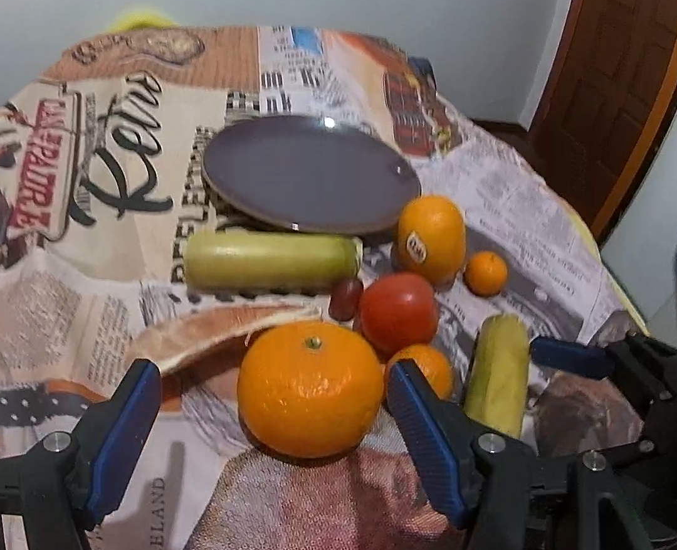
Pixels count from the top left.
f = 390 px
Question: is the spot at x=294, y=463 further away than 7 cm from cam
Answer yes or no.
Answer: Yes.

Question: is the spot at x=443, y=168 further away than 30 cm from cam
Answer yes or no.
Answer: Yes.

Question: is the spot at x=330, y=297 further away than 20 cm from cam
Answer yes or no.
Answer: Yes.

